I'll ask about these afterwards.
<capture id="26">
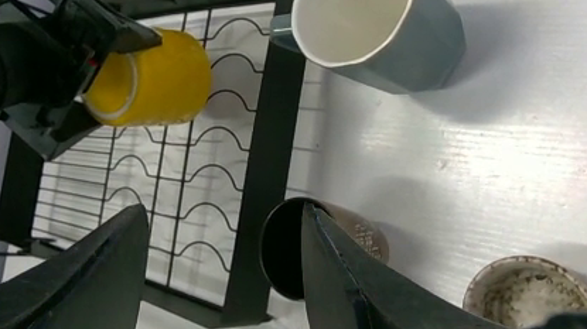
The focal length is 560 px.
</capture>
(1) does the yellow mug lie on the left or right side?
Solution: left
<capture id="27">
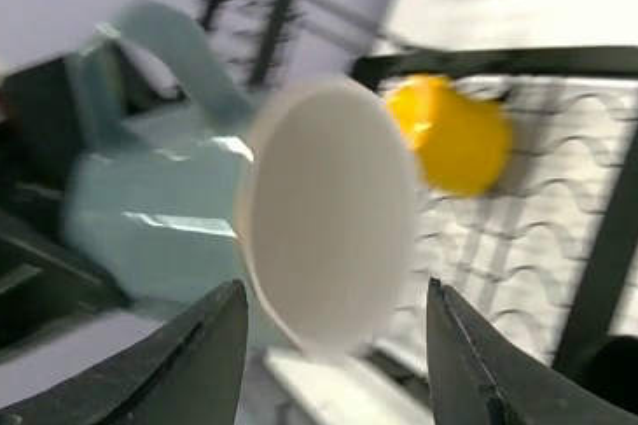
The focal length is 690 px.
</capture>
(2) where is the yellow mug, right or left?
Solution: right
